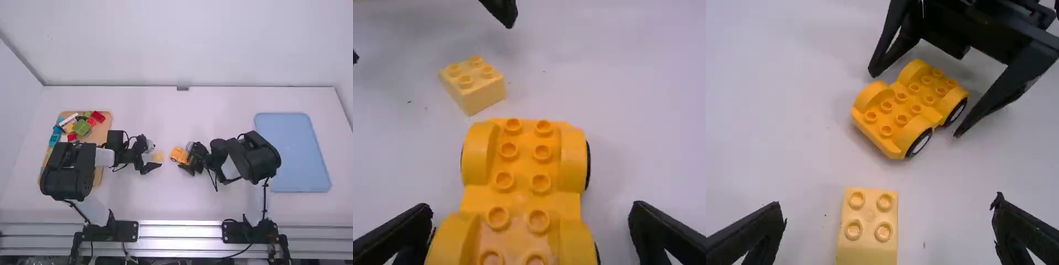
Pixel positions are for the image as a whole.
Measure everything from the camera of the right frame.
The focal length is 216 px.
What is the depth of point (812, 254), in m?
0.123
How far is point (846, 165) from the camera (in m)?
0.158
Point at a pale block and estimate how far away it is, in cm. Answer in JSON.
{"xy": [868, 226], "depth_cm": 11.6}
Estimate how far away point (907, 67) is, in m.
0.184
